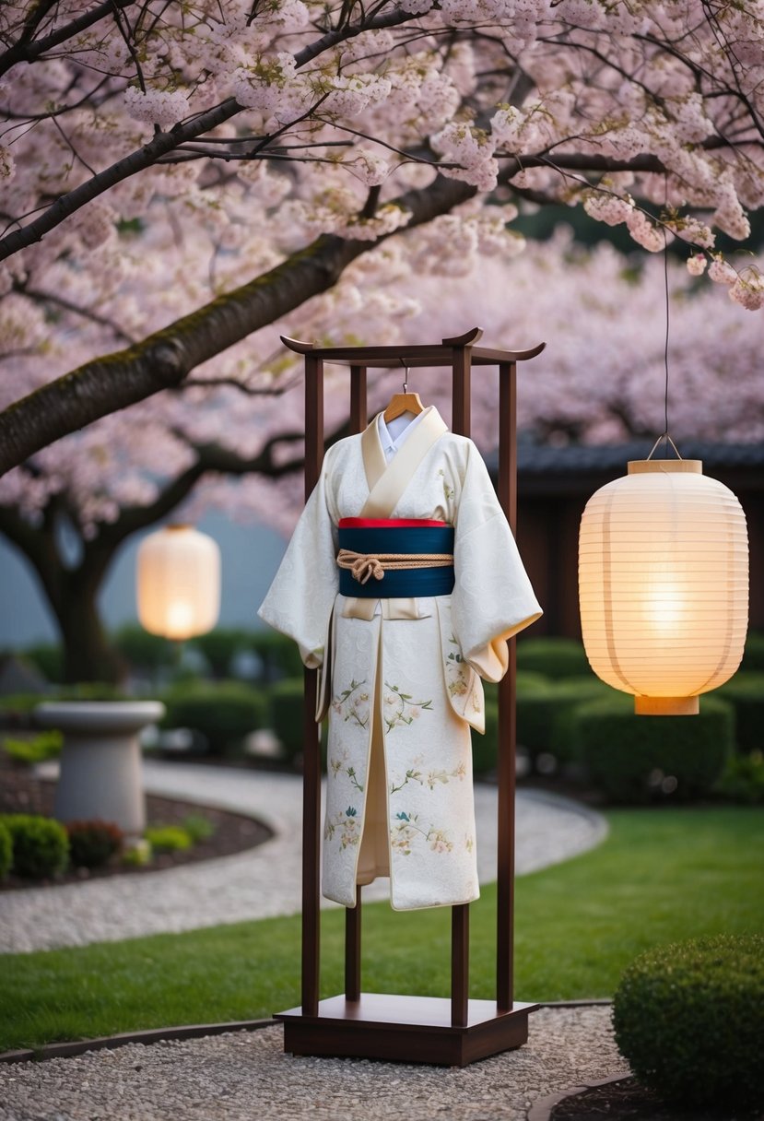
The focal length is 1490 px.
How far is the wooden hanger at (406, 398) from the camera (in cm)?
459.8
